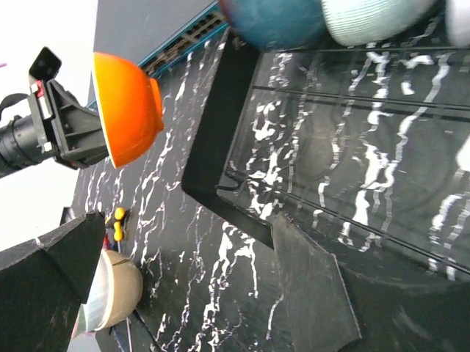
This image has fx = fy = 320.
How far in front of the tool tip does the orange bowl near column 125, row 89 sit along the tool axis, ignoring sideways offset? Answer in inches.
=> Close to 6.4 in.
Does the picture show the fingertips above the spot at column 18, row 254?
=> Yes.
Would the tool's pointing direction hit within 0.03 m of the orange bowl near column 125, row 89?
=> No
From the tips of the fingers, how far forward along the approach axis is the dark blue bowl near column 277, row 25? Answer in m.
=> 0.157 m from the fingertips.
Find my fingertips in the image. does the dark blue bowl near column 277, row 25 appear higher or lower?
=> In the image, the dark blue bowl near column 277, row 25 appears higher than the fingertips.
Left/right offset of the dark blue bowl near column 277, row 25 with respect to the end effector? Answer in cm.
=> 6.5 cm right, roughly.
